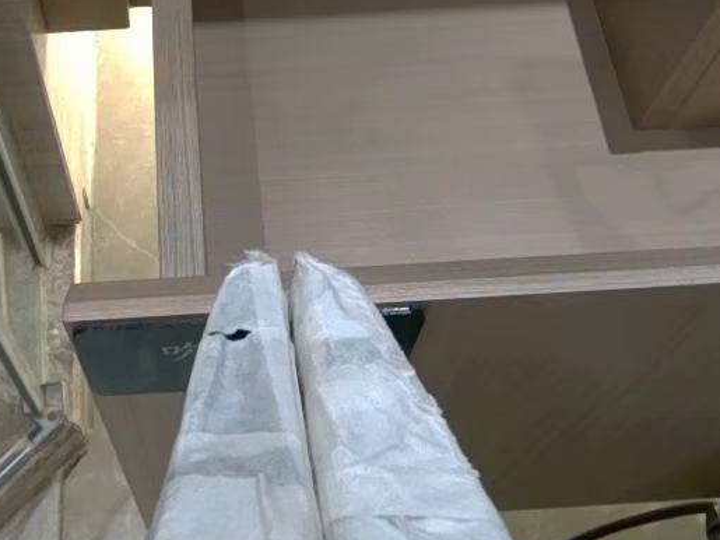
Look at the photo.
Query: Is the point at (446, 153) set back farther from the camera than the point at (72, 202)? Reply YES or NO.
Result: NO
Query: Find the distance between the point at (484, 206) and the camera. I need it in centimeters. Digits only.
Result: 50.0
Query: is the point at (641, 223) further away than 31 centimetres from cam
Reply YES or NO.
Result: YES
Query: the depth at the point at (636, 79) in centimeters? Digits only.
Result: 52.8
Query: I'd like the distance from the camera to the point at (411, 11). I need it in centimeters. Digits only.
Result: 55.6
